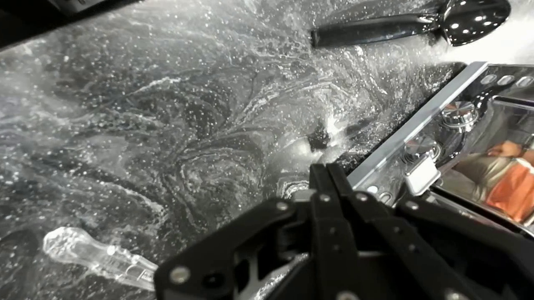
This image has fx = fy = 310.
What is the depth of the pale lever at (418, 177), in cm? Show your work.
Physical span ≈ 3.1 cm
Edges: (407, 187), (434, 164)
Span in the image = √((434 - 407)² + (187 - 164)²) = 35 px
Depth = focal length × physical span / span in the image = 310 × 3.1 / 35 = 27.5 cm
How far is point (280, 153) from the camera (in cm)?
28.8
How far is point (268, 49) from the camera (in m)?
0.260
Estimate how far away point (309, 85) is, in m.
0.285
